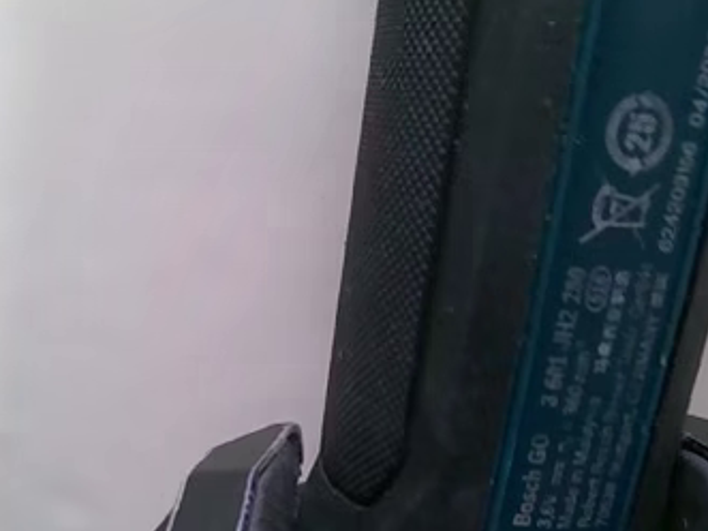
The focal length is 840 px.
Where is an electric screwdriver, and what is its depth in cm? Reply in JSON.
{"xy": [582, 35], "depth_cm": 6.3}
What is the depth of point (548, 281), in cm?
6.8
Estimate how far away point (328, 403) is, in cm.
8.6
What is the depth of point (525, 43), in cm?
6.4
